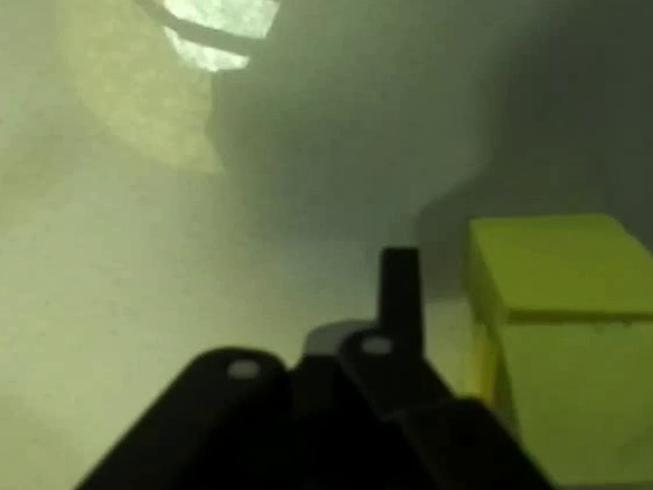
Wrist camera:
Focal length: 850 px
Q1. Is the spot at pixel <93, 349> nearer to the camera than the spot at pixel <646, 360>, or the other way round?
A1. The spot at pixel <646, 360>

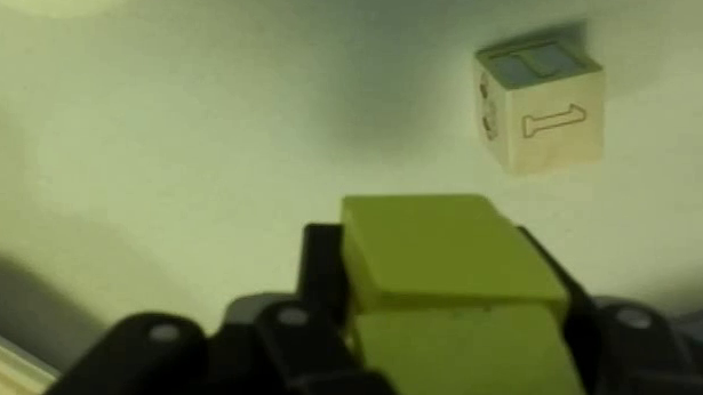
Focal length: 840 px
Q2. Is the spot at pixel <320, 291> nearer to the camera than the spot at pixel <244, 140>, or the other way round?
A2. The spot at pixel <320, 291>

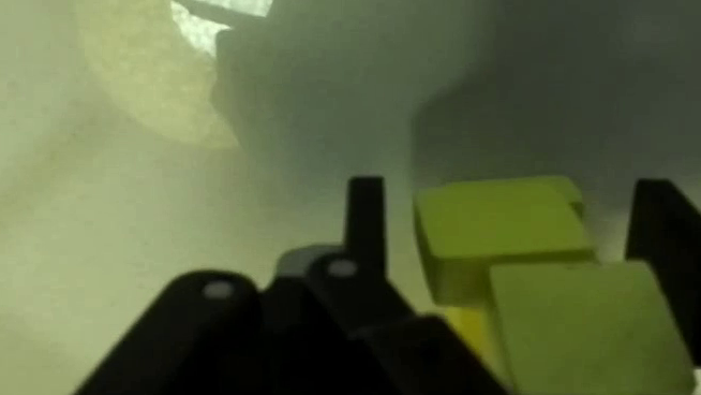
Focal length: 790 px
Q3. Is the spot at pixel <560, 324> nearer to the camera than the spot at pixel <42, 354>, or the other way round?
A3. The spot at pixel <560, 324>

